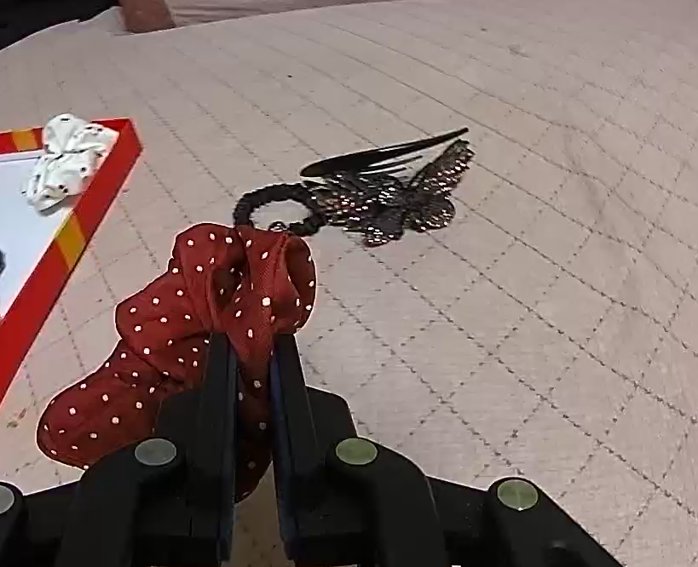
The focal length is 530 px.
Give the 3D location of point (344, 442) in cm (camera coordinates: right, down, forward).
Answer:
(0.0, 2.5, 8.1)

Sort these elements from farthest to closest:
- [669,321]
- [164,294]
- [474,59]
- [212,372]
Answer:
1. [474,59]
2. [669,321]
3. [164,294]
4. [212,372]

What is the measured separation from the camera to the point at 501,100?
0.372m

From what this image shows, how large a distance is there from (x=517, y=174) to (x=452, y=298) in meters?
0.108

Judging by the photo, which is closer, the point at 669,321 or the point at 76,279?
the point at 669,321

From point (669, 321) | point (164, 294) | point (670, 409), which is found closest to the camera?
point (164, 294)

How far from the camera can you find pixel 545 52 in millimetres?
409

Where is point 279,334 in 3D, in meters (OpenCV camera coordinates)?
(-0.016, 0.012, 0.119)

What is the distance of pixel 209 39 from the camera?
52.9cm

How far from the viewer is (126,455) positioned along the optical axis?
71 millimetres

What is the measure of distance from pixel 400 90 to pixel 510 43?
12.7 centimetres

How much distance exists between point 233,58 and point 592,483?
1.559ft

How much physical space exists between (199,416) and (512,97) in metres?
0.363

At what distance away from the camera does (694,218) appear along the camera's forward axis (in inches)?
10.69

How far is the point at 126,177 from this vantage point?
37.2cm

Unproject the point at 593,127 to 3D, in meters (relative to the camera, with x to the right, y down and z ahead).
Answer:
(0.181, -0.103, 0.337)

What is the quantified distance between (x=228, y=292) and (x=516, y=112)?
30.5 cm

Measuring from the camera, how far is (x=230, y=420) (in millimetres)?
86

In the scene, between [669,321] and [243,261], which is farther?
[669,321]

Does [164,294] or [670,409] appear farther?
[670,409]

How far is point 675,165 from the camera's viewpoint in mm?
302

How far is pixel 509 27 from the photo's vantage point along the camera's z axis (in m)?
0.447

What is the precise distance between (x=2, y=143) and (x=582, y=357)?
1.615ft
